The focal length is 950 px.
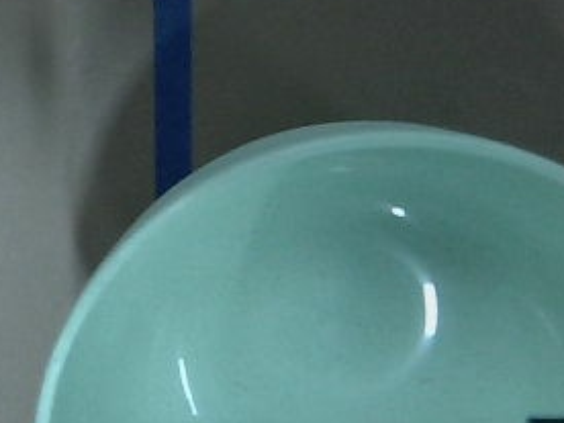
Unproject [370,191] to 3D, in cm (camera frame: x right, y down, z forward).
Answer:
(2.2, -0.5, 24.5)

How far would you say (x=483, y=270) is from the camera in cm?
25.4

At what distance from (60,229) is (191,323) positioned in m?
0.045

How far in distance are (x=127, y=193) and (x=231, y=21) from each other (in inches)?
2.17

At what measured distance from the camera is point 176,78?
9.78 inches

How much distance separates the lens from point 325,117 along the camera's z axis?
10.11 inches

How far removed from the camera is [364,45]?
251 mm

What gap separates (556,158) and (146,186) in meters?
0.112

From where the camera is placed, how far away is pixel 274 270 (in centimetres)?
25.4

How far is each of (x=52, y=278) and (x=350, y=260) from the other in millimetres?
83

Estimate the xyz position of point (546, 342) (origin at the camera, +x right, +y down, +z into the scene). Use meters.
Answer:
(0.065, 0.032, 0.254)

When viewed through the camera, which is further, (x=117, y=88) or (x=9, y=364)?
(x=9, y=364)

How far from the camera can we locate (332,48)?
0.250m

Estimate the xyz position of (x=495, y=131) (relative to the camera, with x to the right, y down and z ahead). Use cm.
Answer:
(5.7, -2.2, 26.4)

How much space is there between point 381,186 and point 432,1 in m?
0.051

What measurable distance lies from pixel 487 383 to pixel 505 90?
3.04 inches

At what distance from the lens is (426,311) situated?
263 millimetres

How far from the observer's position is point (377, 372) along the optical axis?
268 millimetres

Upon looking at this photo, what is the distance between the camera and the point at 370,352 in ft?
0.874
